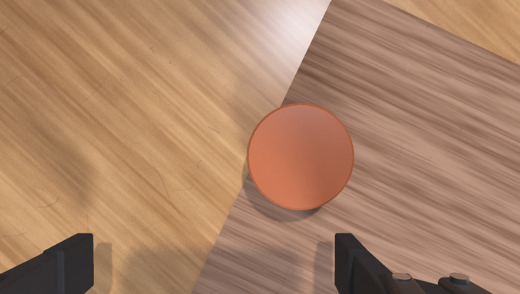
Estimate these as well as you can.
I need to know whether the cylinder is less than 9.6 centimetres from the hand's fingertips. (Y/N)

Y

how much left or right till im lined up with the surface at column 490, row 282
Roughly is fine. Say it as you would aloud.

right by thirteen centimetres

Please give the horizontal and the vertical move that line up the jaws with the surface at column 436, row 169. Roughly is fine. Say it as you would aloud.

right by ten centimetres / up by three centimetres

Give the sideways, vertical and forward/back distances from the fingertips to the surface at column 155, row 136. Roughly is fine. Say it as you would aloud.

left by three centimetres / up by five centimetres / forward by three centimetres

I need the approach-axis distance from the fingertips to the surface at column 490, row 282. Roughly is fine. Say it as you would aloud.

three centimetres

